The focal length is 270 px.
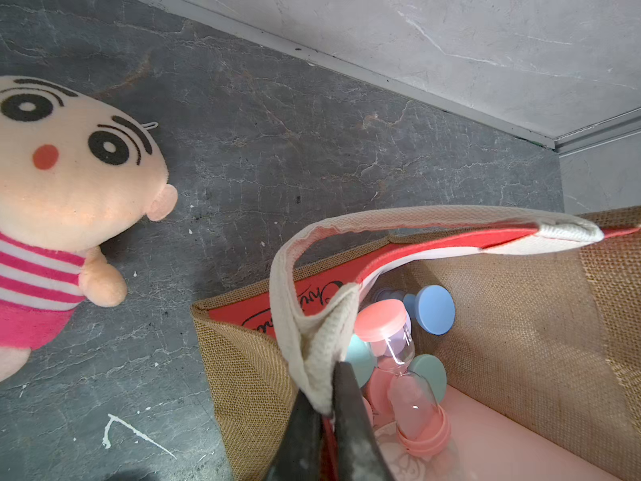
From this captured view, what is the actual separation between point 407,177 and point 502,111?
0.270 m

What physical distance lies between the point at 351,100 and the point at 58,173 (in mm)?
314

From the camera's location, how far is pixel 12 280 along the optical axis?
176 mm

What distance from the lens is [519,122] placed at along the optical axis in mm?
517

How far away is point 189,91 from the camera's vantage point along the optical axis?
28.1 centimetres

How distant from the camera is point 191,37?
28.6 cm

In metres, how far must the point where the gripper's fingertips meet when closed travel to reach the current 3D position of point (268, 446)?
0.113

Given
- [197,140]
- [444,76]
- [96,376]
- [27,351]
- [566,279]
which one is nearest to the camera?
[566,279]

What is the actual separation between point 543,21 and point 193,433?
1.895 ft

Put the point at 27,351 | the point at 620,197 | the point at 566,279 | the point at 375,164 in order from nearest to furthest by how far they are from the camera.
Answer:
the point at 566,279 → the point at 27,351 → the point at 375,164 → the point at 620,197

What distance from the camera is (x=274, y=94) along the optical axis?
1.044 feet

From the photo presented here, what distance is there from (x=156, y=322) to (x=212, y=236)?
0.088 meters

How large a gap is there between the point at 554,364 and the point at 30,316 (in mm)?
358

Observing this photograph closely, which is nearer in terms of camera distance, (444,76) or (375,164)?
(375,164)

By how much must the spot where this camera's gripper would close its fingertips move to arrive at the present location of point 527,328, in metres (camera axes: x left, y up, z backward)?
(-0.154, -0.015, -0.104)

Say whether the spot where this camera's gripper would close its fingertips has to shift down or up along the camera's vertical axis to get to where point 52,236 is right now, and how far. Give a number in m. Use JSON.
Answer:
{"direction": "up", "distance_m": 0.050}

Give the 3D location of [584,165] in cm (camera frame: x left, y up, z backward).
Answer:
(-56.8, 15.0, -55.3)

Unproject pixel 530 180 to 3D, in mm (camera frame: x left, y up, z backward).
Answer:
(-416, 111, -514)

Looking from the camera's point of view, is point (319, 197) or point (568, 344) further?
point (319, 197)

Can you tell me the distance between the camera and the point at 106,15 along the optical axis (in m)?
0.257

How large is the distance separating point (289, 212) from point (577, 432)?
0.968 feet

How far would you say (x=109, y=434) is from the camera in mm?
239

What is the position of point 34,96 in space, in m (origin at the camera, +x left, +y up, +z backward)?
(0.177, 0.084, -0.170)

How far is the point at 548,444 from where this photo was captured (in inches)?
7.94

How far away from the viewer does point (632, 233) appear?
130mm

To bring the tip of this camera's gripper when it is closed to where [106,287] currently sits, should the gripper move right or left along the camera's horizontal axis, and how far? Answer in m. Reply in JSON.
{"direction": "left", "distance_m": 0.158}

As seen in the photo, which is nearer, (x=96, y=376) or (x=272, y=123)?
(x=96, y=376)
